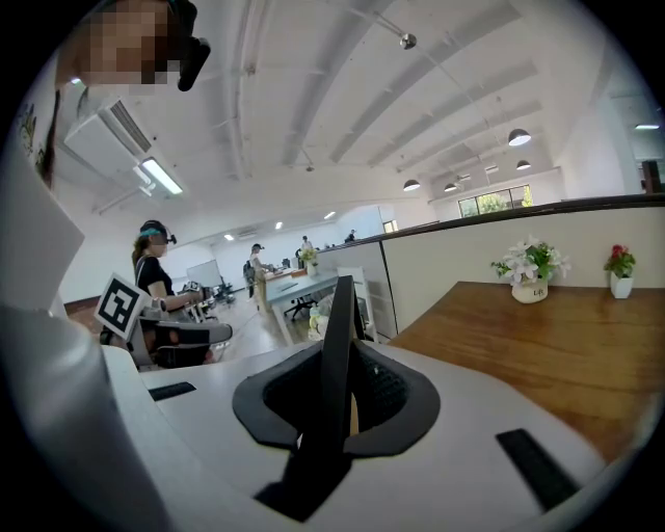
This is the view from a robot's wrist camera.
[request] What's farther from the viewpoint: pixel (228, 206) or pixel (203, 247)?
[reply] pixel (203, 247)
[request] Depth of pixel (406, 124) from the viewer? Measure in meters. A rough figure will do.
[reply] 2.8
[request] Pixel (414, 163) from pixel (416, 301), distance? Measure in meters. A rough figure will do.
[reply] 5.1
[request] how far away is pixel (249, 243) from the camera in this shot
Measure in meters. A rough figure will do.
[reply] 4.6
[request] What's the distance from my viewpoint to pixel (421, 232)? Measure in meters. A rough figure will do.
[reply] 0.8
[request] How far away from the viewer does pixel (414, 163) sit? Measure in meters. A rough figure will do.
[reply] 4.2
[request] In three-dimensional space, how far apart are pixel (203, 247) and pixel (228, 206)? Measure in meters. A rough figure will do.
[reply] 1.9
